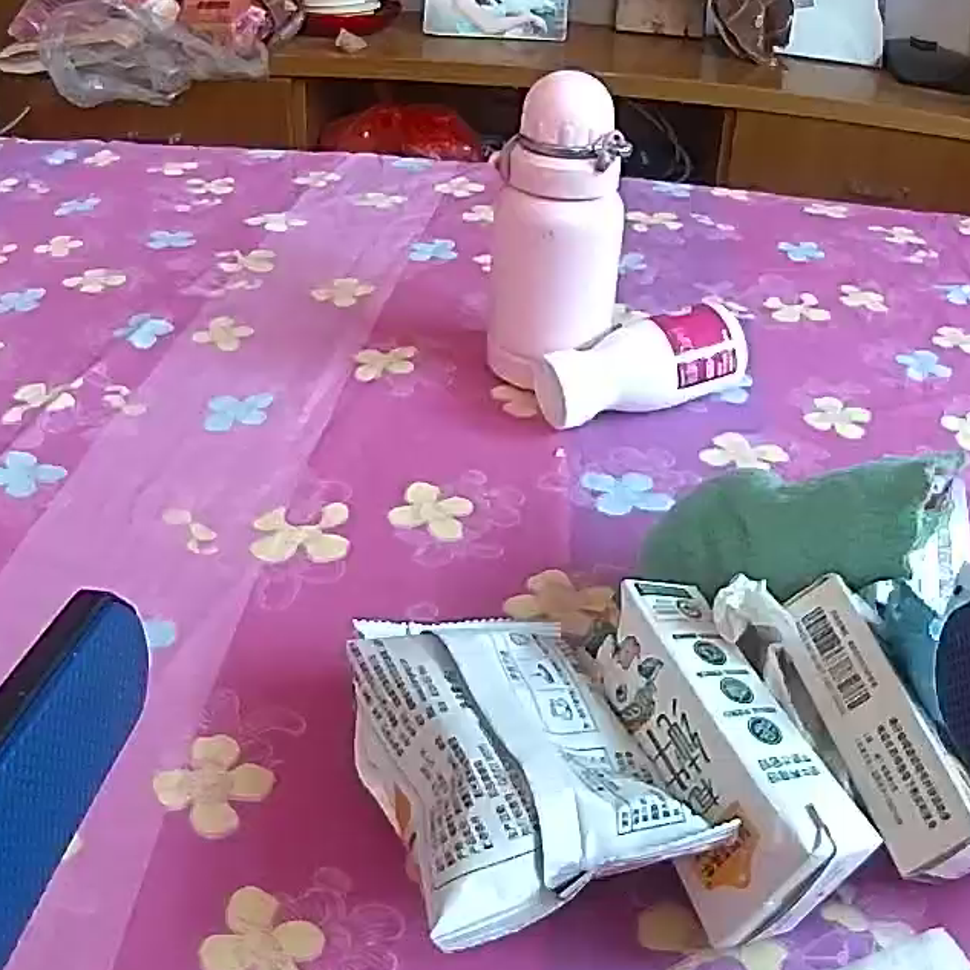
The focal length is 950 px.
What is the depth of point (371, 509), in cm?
41.4
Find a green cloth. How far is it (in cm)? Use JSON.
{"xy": [865, 520], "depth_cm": 29.5}
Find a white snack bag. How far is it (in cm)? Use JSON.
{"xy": [491, 754], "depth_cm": 23.6}
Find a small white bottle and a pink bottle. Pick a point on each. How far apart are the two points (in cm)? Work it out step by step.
Small white bottle: at (694, 353), depth ≈ 47.9 cm
Pink bottle: at (558, 207), depth ≈ 46.2 cm
Offset across the image ≈ 10.0 cm
Depth offset = 47.9 − 46.2 = 1.7 cm
Total distance = √(offset across the image² + depth offset²) = √(10.0² + 1.7²) = 10.1 cm
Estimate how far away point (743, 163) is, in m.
1.477
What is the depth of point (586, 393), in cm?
46.5
